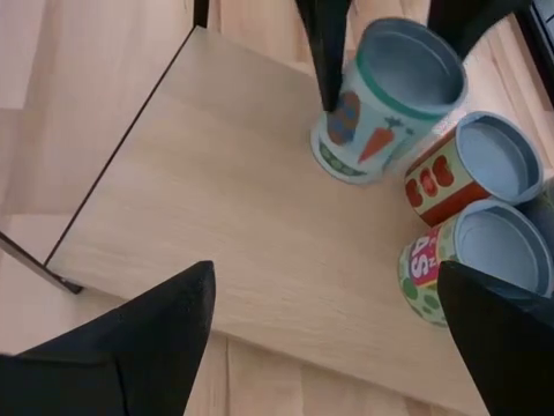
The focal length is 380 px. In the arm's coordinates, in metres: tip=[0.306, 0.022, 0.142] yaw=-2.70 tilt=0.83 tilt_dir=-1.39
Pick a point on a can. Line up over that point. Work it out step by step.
Can: pixel (480, 163)
Where the gripper would land: (261, 327)
Error right in the image ≈ 0.122 m
Error up in the image ≈ 0.095 m
Image right, in the arm's axes = (cos(yaw), sin(yaw)) = (cos(-2.70), sin(-2.70)) = (-0.904, -0.427)
Image up, in the arm's axes = (-sin(yaw), cos(yaw)) = (0.427, -0.904)
Move = error right · image right + error up · image up = 0.122 · (-0.904, -0.427) + 0.095 · (0.427, -0.904) = (-0.070, -0.138) m
Target = tip + move = (0.306, 0.022) + (-0.070, -0.138) = (0.236, -0.116) m
Distance to move = √((-0.070)² + (-0.138)²) = 0.155 m
Lined up to begin with (within 0.02 m)? 0.155 ≥ 0.02, so no
